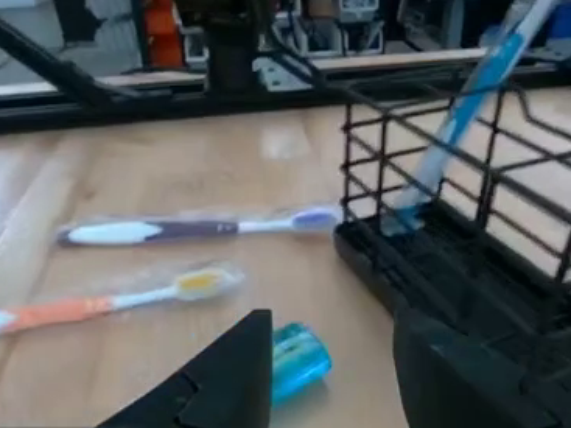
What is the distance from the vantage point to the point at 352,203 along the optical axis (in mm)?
358

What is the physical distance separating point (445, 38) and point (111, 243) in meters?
2.32

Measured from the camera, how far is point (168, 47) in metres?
2.41

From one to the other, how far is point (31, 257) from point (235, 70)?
28.7 cm

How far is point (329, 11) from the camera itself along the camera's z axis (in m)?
2.05

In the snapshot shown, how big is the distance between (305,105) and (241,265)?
0.28m

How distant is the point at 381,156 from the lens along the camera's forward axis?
0.772 ft

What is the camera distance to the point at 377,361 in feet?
0.76

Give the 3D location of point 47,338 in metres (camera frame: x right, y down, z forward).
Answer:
(-0.123, 0.064, 0.253)

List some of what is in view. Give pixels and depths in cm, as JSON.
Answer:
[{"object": "caddy", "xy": [514, 226], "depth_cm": 31.5}, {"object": "teal tube", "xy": [297, 355], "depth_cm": 20.9}, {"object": "purple brush", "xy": [196, 228], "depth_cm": 33.1}]

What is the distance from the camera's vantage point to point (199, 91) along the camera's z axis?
1.806ft

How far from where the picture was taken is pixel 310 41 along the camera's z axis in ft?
6.94

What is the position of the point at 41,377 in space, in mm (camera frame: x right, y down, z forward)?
(-115, 77, 231)

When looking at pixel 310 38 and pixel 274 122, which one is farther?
pixel 310 38

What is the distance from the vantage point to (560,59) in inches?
21.62

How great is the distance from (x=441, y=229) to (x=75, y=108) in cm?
39.1

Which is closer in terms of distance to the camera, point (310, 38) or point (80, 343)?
point (80, 343)

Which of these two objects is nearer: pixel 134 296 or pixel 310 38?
pixel 134 296
